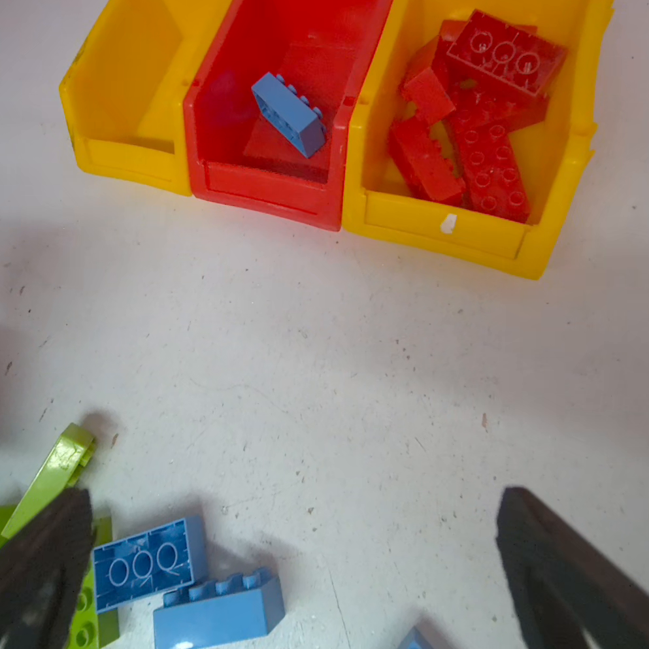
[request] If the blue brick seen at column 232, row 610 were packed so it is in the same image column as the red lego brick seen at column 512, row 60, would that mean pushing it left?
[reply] no
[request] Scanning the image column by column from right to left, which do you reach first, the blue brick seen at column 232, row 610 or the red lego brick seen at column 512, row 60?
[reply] the red lego brick
